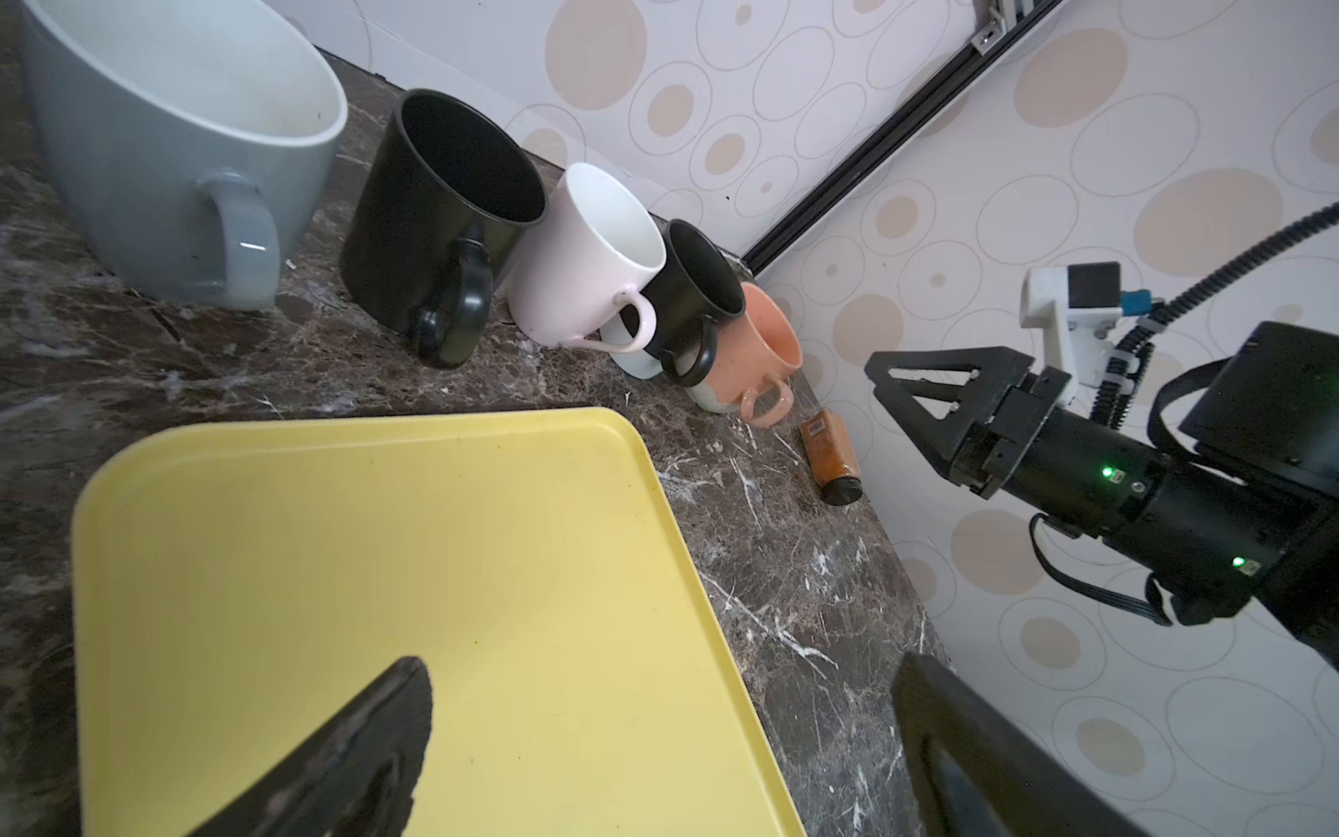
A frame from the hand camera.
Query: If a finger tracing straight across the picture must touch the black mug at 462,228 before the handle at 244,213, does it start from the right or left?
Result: right
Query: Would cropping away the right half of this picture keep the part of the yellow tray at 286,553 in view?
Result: yes
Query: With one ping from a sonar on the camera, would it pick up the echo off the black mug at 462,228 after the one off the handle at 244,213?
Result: yes
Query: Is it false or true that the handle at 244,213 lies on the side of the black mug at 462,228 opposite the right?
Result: true
